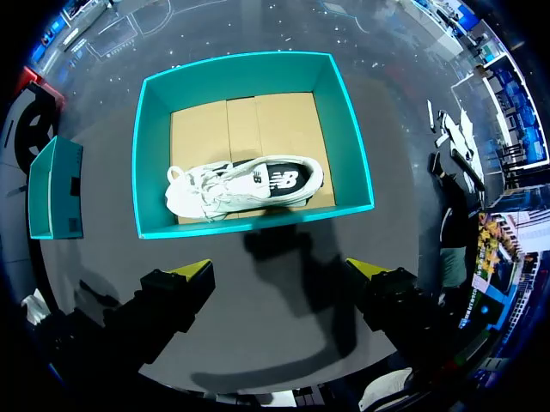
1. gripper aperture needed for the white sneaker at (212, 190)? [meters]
About 0.073 meters
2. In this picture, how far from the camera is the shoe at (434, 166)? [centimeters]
About 127.3 centimeters
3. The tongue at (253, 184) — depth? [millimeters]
About 271 millimeters
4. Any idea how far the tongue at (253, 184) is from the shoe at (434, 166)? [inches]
About 73.4 inches
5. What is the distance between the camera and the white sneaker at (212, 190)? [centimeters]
About 27.7 centimeters
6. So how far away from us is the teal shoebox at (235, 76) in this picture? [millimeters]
About 301 millimeters
